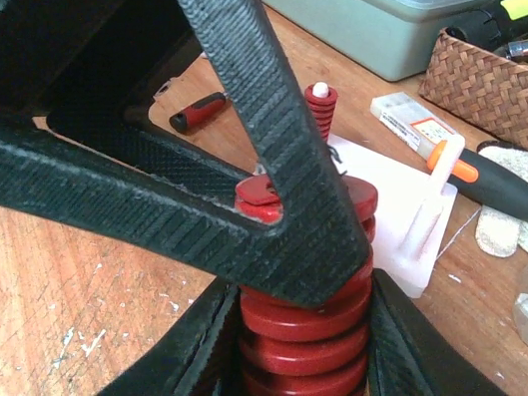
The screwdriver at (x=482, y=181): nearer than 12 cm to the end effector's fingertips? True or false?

False

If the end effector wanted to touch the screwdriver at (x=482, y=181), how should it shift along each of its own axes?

15.0 cm to the right, 9.6 cm down, 21.7 cm forward

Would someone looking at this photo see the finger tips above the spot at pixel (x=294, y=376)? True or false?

True

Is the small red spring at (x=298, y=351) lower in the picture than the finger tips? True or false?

True

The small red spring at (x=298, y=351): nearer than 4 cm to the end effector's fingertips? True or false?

True

